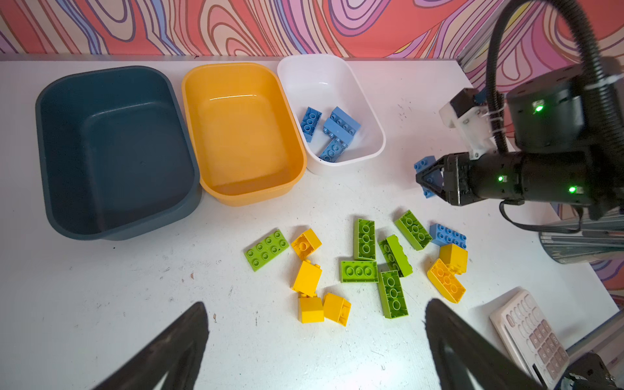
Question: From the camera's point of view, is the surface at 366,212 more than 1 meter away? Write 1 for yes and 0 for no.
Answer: 0

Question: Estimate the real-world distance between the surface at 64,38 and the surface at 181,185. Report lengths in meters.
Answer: Approximately 0.358 meters.

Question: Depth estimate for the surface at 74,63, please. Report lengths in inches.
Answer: Approximately 15.8 inches.

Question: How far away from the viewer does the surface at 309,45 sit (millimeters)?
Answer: Approximately 554 millimeters.

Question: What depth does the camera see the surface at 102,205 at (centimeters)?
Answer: Approximately 31.9 centimeters.

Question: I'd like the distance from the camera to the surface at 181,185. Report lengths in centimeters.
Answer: Approximately 35.4 centimeters.

